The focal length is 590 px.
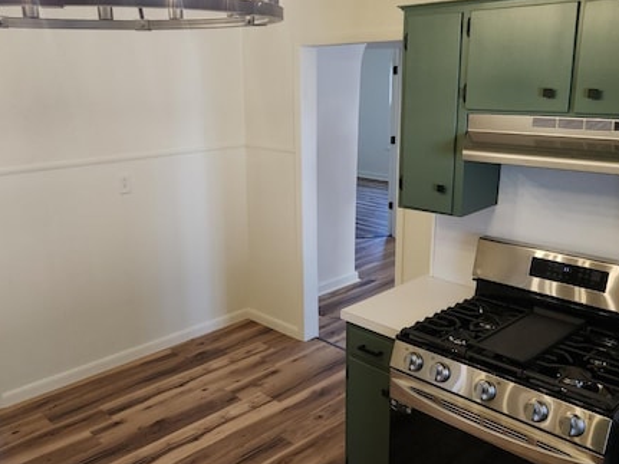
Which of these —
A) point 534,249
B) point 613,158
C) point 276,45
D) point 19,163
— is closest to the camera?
point 613,158

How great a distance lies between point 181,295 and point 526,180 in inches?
106

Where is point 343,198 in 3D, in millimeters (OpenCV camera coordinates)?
(308, -298, 5311)

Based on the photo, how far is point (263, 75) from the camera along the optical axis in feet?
13.8

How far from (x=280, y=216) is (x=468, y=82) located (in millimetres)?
2207

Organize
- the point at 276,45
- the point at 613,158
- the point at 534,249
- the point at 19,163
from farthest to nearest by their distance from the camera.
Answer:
the point at 276,45 > the point at 19,163 > the point at 534,249 > the point at 613,158

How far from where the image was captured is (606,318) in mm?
2290

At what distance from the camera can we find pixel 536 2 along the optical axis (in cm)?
213

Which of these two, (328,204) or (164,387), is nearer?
(164,387)

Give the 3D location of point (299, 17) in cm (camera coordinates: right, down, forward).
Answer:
(-7, -140, 385)

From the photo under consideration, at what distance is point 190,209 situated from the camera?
13.9 ft

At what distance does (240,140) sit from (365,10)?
142cm

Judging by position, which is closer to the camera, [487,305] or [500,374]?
[500,374]

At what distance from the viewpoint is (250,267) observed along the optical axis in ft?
15.4

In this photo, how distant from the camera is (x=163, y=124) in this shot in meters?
3.98

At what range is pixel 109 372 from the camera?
397 cm

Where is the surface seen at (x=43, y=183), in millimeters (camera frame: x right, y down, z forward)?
(-1587, -292, 3481)

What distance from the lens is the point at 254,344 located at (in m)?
4.39

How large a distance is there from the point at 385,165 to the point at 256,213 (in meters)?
6.49

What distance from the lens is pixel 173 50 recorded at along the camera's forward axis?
155 inches

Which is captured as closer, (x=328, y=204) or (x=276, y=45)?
(x=276, y=45)

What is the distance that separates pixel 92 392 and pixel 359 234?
412 cm

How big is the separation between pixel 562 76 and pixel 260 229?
2.78 m
